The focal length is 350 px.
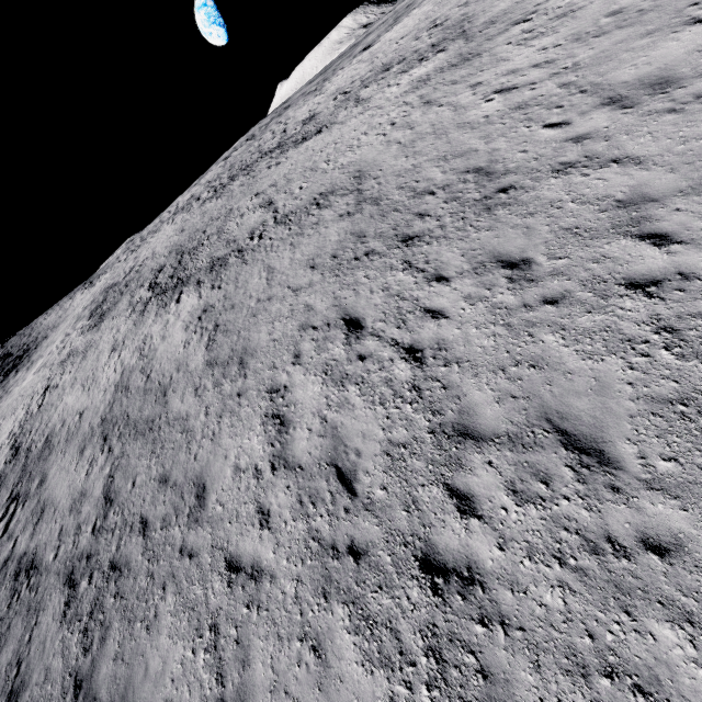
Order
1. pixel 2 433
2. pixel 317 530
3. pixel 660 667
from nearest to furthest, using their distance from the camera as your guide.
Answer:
1. pixel 660 667
2. pixel 317 530
3. pixel 2 433

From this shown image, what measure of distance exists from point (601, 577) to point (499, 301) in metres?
4.92

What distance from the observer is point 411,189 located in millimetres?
11953

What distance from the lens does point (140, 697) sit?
6.40m

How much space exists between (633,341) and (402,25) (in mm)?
36742

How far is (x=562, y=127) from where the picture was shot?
30.8 ft

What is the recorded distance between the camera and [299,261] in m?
13.5

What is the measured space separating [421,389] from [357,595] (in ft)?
12.2

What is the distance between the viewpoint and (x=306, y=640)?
5.57m

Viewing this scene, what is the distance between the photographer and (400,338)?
8.27 meters

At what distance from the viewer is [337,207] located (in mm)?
14445

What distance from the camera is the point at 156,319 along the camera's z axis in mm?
18812

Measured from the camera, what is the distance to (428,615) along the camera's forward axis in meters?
4.96

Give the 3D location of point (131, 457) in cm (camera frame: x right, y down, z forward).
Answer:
(-718, 349, 1145)

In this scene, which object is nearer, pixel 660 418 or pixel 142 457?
pixel 660 418

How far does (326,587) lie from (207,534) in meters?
3.43

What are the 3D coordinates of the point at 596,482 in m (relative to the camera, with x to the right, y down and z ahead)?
(3.39, 1.81, 4.86)

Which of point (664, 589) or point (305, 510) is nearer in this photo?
point (664, 589)

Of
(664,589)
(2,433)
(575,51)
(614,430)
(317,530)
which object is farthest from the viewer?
(2,433)

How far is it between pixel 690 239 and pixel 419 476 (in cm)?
618

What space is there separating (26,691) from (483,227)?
1507 cm

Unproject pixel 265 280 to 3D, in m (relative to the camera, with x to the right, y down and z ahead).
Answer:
(-3.42, -2.85, 14.12)

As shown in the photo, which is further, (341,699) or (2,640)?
(2,640)
